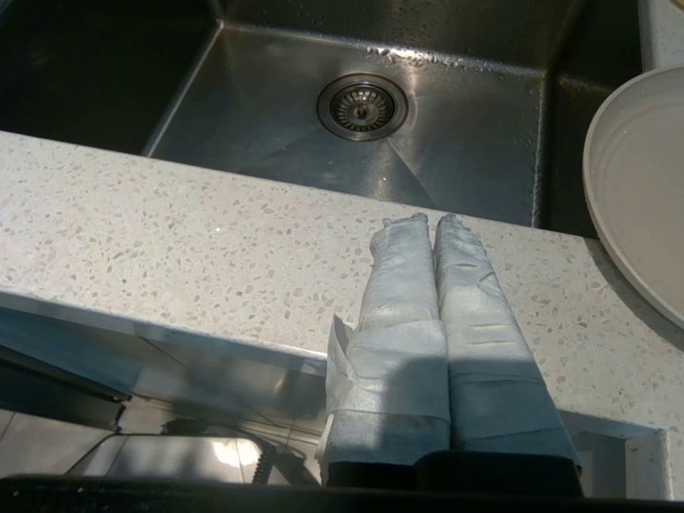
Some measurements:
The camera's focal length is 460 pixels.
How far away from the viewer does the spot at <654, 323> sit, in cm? 22.6 cm
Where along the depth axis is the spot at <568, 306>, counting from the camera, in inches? 9.2 in
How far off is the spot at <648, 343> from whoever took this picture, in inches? 8.7 in
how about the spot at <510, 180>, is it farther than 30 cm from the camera yes
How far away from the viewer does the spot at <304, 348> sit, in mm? 236 mm
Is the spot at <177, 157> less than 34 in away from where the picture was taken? yes
